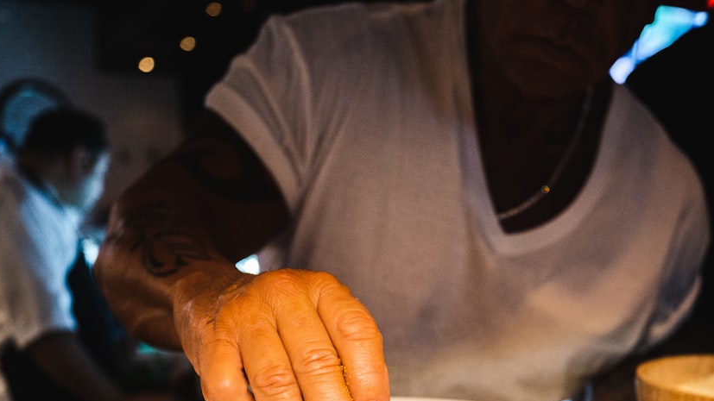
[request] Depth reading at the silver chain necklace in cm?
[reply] 73.9 cm.
